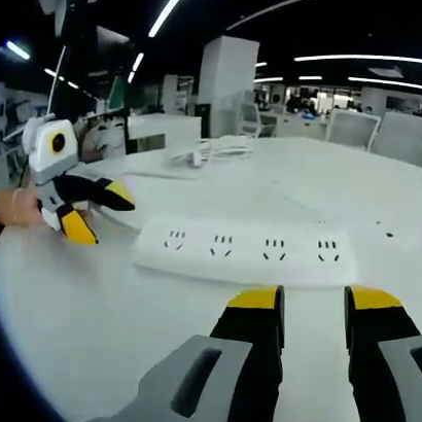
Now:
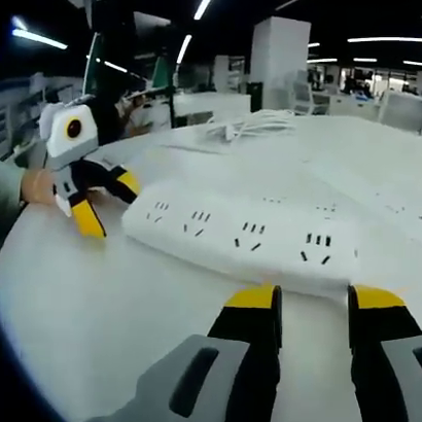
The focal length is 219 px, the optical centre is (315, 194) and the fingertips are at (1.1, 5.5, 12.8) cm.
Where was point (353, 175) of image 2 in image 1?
[318, 194]
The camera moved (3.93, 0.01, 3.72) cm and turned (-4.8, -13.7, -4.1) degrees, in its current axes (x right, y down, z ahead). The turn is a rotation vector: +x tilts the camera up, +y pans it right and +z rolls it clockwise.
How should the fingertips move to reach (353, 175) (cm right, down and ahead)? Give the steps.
Match in image 1: (318, 194)
Lens distortion: small
Corrected for the turn = (318, 194) rotated by (4.8, 13.7, 4.1) degrees = (372, 177)
Parallax in x = 372 - 353 = 19 px
Pixels from centre = 372 - 315 = 57 px
Depth = (focal length × move right - pixels from centre × move ahead) / parallax = (219 × 3.93 - 57 × 3.72) / 19 = (860.67 - 212.04) / 19 = 648.63 / 19 = 34.1 cm
Right of the camera = (x - centre x) × depth / focal length = (353 - 315) × 34.1 / 219 = 5.9 cm
Down from the camera = (y - centre y) × depth / focal length = (175 - 194) × 34.1 / 219 = -3.0 cm
From the fingertips = (right, down, depth) - fingertips = (5.9, -3.0, 34.1) - (1.1, 5.5, 12.8) = (4.8, -8.5, 21.3) cm
Between the fingers? no
